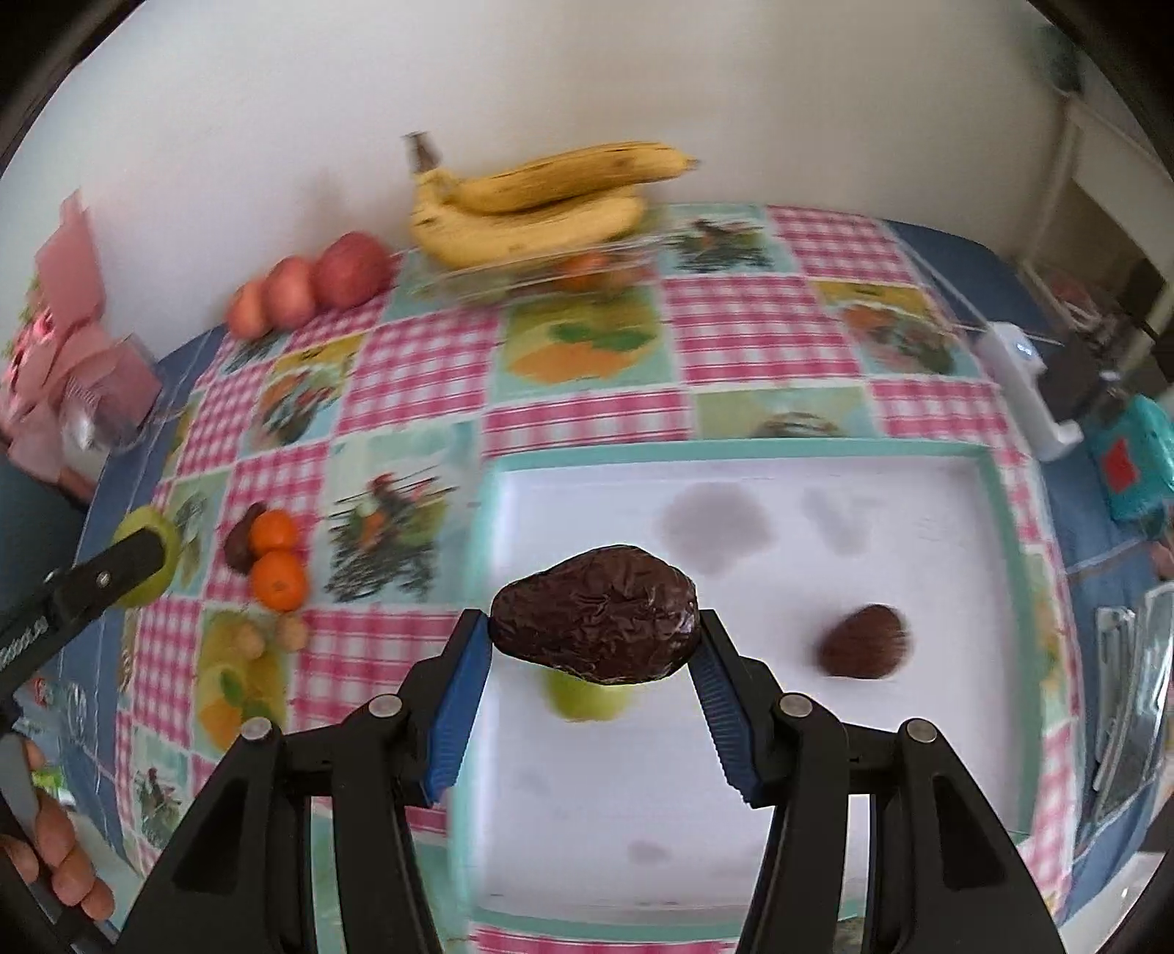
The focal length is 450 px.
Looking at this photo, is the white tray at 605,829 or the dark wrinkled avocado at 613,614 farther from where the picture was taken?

white tray

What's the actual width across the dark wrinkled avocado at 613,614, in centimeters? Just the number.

3.1

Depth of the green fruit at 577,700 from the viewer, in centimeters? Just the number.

16.5

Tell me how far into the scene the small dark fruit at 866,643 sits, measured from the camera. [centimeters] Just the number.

15.8

